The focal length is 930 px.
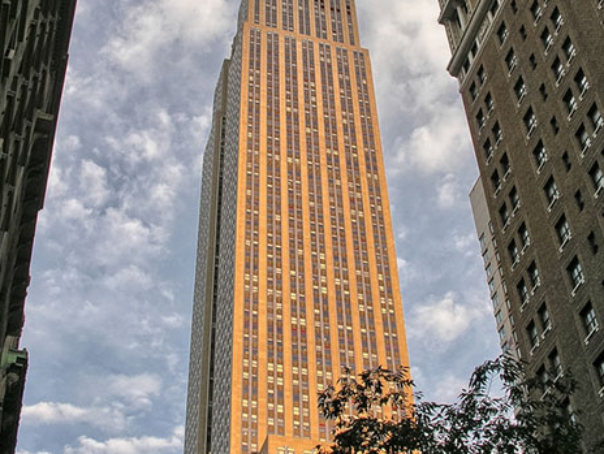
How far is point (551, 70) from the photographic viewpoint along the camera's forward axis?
184 feet

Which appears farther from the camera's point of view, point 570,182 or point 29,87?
point 570,182

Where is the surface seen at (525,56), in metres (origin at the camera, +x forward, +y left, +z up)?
(59.90, -14.50, 11.08)

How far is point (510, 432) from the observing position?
74.0 ft

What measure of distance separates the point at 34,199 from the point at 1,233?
415 inches

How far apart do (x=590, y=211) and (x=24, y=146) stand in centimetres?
2897

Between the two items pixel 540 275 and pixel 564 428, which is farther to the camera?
pixel 540 275

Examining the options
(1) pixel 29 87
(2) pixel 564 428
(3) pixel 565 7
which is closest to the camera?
(2) pixel 564 428

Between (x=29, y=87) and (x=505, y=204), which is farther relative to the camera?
(x=505, y=204)

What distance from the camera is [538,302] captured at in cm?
5326

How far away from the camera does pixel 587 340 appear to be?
47.0 meters

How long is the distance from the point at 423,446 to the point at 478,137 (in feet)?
151

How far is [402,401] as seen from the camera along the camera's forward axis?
88.9 feet

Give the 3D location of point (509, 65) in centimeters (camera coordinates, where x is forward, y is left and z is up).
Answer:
(6253, -1407, 1094)

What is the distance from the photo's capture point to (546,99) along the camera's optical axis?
56.1 meters

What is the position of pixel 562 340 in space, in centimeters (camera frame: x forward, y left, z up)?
(4938, -1374, -594)

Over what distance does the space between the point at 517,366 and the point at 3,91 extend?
16.2 metres

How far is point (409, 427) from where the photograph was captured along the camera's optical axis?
22.1 metres

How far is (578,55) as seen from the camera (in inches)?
2089

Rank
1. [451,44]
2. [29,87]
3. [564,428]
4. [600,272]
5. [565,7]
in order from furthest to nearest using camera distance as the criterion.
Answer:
[451,44]
[565,7]
[600,272]
[29,87]
[564,428]

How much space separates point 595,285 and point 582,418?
259 inches

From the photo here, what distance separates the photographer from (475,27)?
68.9m

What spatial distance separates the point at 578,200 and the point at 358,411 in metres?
30.7
